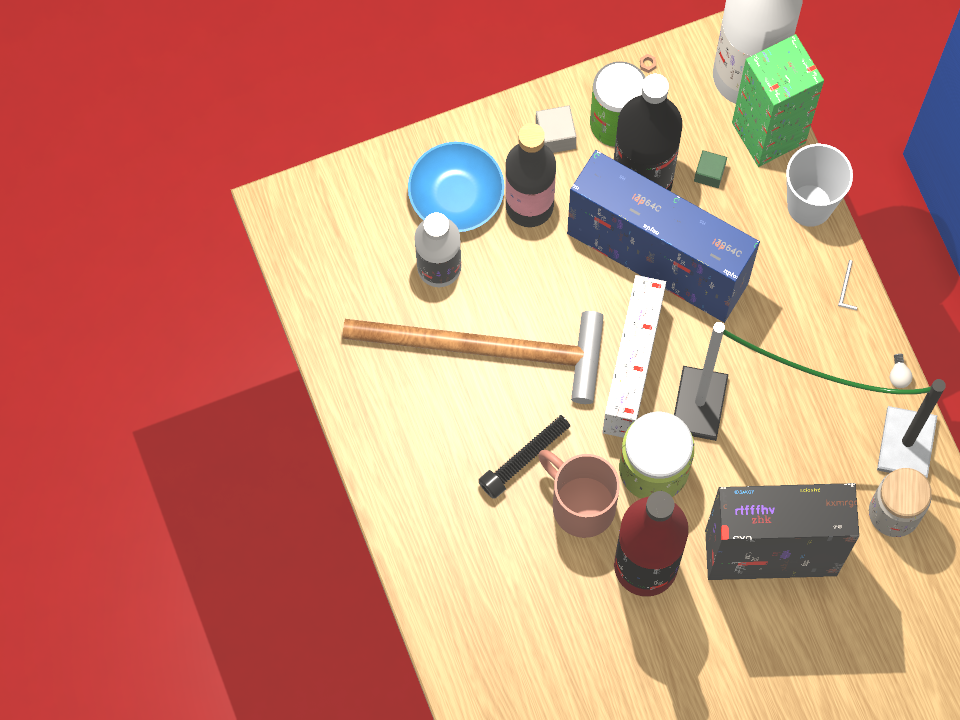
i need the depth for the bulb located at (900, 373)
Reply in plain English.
Around 3.22 m.
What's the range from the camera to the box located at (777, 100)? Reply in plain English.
The box located at (777, 100) sits about 3.14 m away.
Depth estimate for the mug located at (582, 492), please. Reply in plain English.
Roughly 3.21 m from the viewpoint.
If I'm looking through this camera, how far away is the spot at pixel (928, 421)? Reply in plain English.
It's 3.22 m away.
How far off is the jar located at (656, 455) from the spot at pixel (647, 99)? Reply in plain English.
0.41 m or so.
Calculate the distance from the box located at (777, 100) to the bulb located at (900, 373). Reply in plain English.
About 0.37 m, straight-line.
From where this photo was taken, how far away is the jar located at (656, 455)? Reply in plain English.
Depth: 3.10 m.
